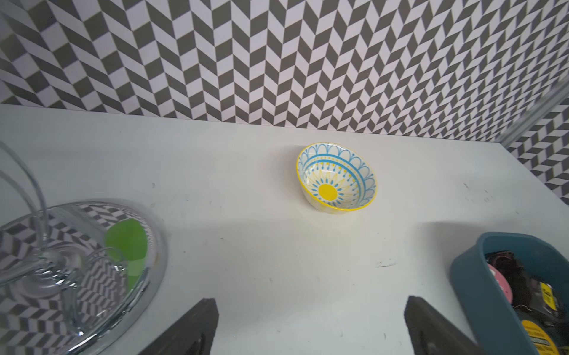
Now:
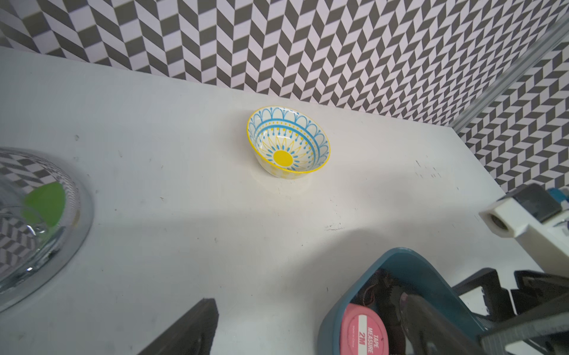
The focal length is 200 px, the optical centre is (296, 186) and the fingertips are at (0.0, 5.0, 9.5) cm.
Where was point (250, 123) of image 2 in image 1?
[299, 162]
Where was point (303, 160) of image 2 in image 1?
[348, 193]
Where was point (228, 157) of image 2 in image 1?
[276, 195]
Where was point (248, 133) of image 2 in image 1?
[297, 172]
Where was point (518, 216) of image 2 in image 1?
out of view
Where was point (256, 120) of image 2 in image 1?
[303, 159]
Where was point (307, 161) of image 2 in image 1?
[352, 194]
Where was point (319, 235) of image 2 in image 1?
[370, 272]
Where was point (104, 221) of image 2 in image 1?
[176, 263]
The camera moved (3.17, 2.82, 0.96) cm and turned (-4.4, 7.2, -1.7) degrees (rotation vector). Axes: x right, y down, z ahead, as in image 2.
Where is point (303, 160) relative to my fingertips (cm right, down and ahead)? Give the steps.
Match in image 1: (348, 193)
Lens distortion: small, but non-square pixels can throw off triangulation
Estimated depth ≈ 34.5 cm
Right of the camera ≈ 1.3 cm
Down from the camera ≈ -4.2 cm
From the fingertips = (right, down, depth) - fingertips = (1.3, -4.2, 34.5) - (0.0, 5.0, 9.5) = (1.3, -9.2, 25.0) cm
Between the fingers? no
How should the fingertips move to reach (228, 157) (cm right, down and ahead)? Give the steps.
Match in image 1: (276, 195)
Lens distortion: small
Without the rotation = (276, 195) rotated by (4.4, -7.2, 1.7) degrees = (250, 179)
Shift in x = 250 - 228 = 22 px
Pixels from centre = 250 - 296 = -46 px
Depth = (focal length * move right - pixels from centre * move ahead) / shift = (200 * 3.17 - (-46) * 0.96) / 22 = (634 - (-44.16)) / 22 = 678.16 / 22 = 30.8 cm
Right of the camera ≈ -10.6 cm
Down from the camera ≈ -4.2 cm
From the fingertips = (right, down, depth) - fingertips = (-10.6, -4.2, 30.8) - (0.0, 5.0, 9.5) = (-10.6, -9.2, 21.3) cm
Between the fingers? no
